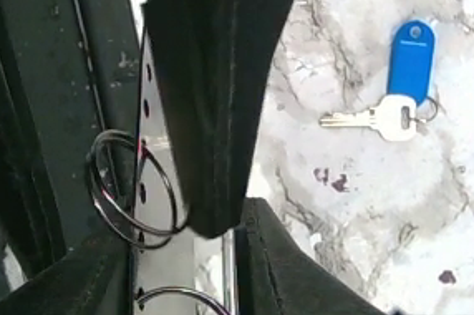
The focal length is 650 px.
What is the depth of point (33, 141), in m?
0.369
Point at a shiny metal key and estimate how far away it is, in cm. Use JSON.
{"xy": [391, 118], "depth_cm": 36.5}
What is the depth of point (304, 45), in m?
0.368
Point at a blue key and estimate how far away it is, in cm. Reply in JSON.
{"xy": [413, 40], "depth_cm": 36.1}
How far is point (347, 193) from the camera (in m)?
0.365
